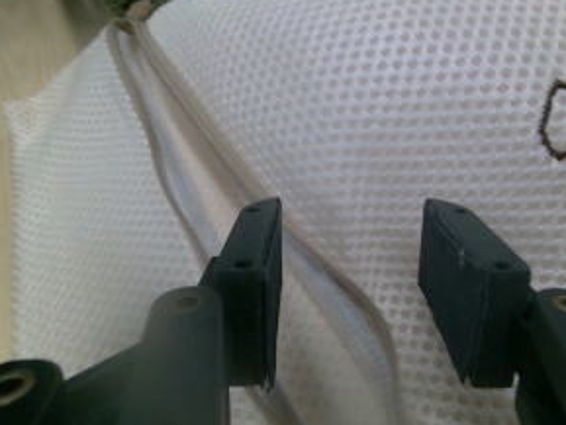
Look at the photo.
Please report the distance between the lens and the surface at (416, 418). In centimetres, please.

10.2 centimetres

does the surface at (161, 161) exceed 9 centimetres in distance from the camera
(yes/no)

yes

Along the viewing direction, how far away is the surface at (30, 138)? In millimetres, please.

215 millimetres

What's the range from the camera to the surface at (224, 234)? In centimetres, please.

12.9 centimetres

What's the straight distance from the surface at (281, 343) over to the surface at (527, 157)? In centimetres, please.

8.4 centimetres

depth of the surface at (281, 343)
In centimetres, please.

12.2 centimetres

